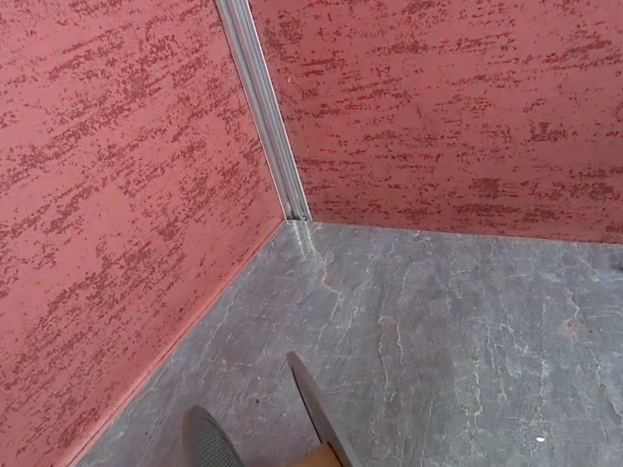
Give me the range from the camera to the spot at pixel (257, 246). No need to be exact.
75 centimetres
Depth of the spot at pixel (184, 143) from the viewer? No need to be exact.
60 centimetres
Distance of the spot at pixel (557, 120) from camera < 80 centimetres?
yes
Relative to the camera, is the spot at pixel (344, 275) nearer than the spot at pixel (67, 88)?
no
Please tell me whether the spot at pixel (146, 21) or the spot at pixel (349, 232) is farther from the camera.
the spot at pixel (349, 232)
